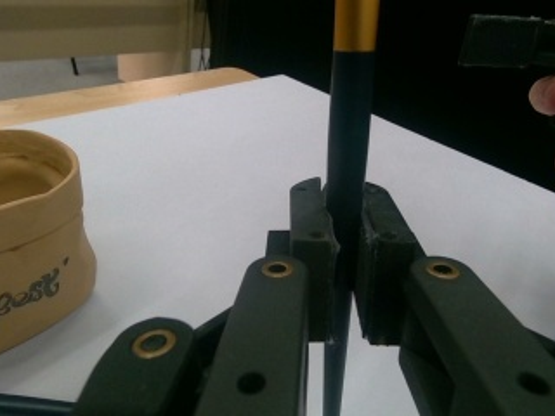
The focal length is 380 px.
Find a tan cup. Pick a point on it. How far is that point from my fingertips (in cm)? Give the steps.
Where the fingertips would meet: at (331, 214), depth ≈ 11.2 cm
Tan cup: at (13, 260), depth ≈ 14.6 cm
Forward = object depth - fingertip depth = 14.6 - 11.2 = 3.4 cm
Right of the fingertips ≈ -12.2 cm
Down from the fingertips ≈ 1.9 cm
Straight-line distance = sqrt(forward^2 + right^2 + down^2) = sqrt(3.4^2 + (-12.2)^2 + 1.9^2) = 12.8 cm
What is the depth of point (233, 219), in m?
0.280
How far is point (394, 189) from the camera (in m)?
0.365
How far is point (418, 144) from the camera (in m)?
0.464
